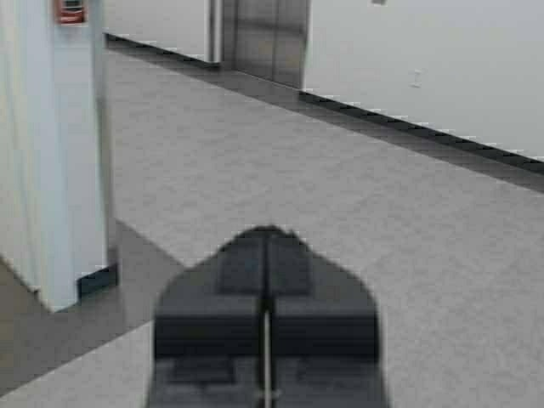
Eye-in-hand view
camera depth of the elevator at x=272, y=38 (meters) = 4.74
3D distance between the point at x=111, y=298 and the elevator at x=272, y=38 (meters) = 3.39
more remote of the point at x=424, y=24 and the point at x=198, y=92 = point at x=198, y=92
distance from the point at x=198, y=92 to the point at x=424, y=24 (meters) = 1.76
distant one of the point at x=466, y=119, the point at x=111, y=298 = point at x=466, y=119
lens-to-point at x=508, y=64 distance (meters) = 3.21
